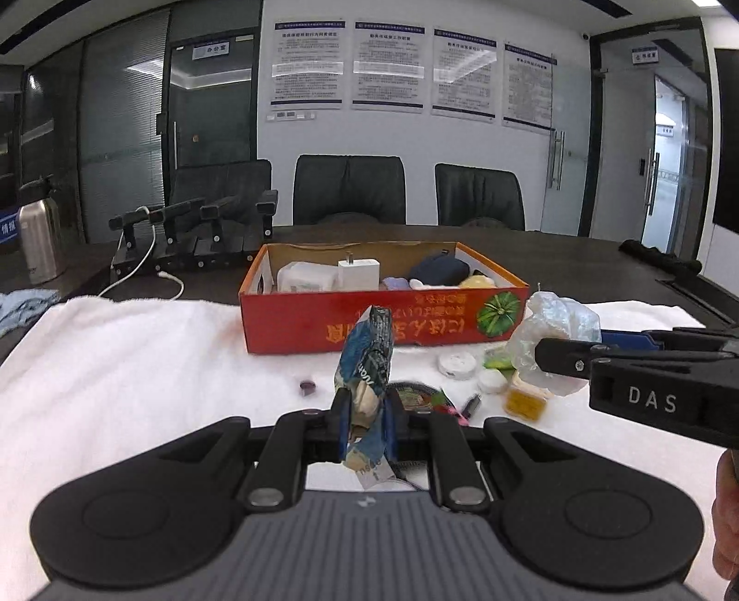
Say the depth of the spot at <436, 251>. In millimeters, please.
From where the picture was taken, the spot at <436, 251> is about 572 millimeters away.
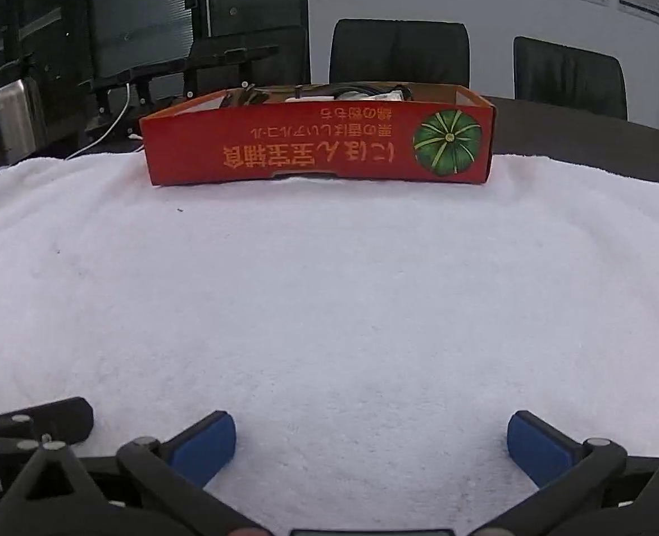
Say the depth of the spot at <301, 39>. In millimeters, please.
From where the picture was taken, the spot at <301, 39> is about 1393 millimeters away.
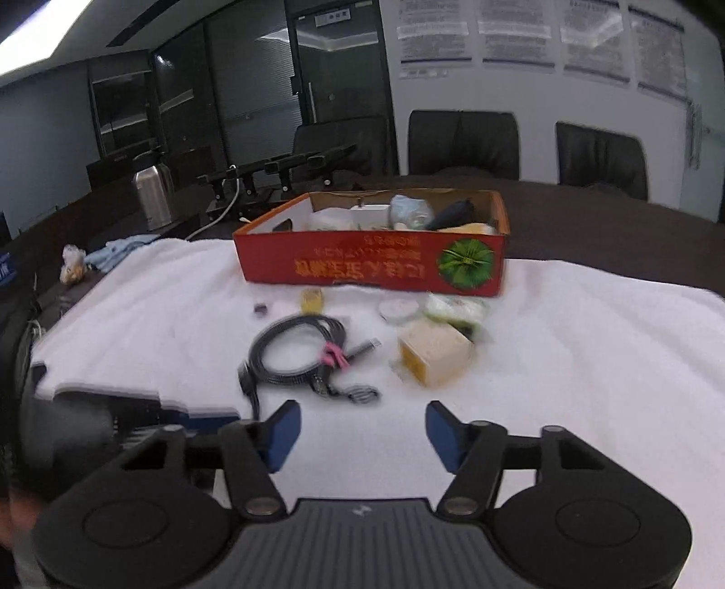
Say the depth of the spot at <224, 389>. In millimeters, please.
From where the picture was taken, the spot at <224, 389> is about 281 millimeters away.
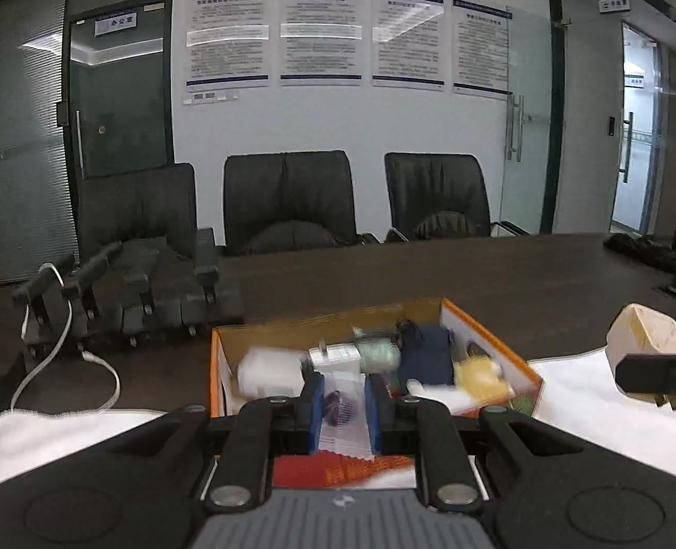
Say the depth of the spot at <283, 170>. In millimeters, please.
From where the picture was taken, the spot at <283, 170> is about 1374 millimeters away.
